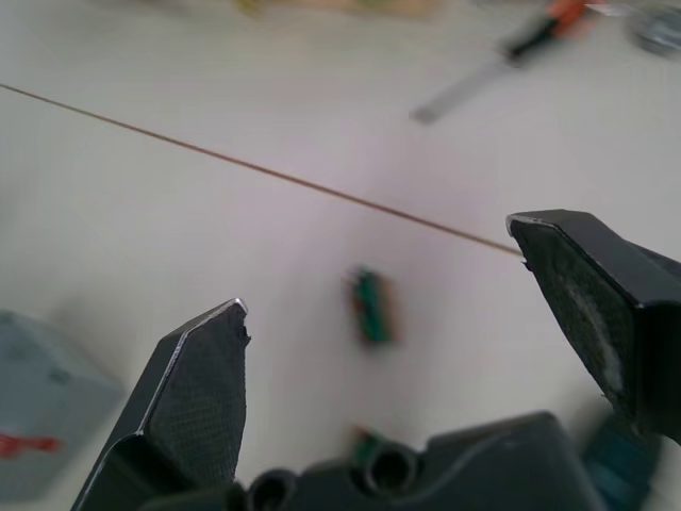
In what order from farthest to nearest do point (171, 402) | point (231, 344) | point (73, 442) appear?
point (73, 442) > point (231, 344) > point (171, 402)

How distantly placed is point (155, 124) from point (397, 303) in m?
0.226

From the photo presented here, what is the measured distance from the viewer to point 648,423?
0.211 ft

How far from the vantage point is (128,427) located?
0.064 metres

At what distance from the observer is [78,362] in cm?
20.8

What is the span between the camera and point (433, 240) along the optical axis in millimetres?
252

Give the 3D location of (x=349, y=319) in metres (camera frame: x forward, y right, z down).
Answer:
(0.226, 0.004, 0.035)

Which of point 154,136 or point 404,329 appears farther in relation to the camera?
point 154,136

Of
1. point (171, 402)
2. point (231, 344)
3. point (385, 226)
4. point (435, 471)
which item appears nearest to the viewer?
point (435, 471)

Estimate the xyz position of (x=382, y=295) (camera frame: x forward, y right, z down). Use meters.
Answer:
(0.231, 0.022, 0.023)

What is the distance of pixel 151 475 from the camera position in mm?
63

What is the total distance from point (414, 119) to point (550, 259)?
244mm

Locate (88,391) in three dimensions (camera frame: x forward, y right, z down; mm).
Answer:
(200, -122, 66)

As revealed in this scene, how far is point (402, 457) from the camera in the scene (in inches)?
2.07

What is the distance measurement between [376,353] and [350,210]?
9.5cm

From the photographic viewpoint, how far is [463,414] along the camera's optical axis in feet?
0.645

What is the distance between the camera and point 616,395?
0.069 m

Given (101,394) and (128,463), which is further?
(101,394)

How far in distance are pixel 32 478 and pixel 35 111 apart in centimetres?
27.3

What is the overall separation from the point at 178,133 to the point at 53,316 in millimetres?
150

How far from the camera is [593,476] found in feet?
0.578

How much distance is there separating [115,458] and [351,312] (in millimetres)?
172

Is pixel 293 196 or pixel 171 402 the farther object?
pixel 293 196
